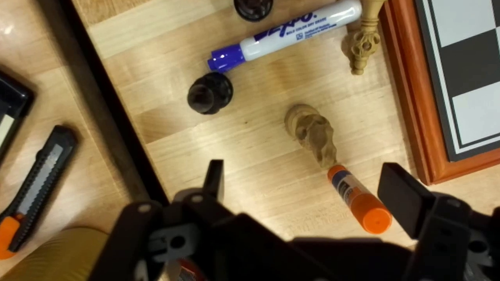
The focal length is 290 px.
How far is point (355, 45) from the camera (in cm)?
21.6
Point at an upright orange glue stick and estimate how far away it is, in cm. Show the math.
Location: (359, 199)
Edge pixels: (348, 206), (369, 191)
Size in pixels = √((369 - 348)² + (206 - 191)²) = 26 px
True size ≈ 1.7 cm
Depth = focal length · true size / size in pixels = 290 · 1.7 / 26 = 19.0 cm
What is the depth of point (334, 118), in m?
0.248
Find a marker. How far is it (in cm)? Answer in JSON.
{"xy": [289, 35], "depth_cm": 21.5}
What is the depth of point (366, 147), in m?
0.253
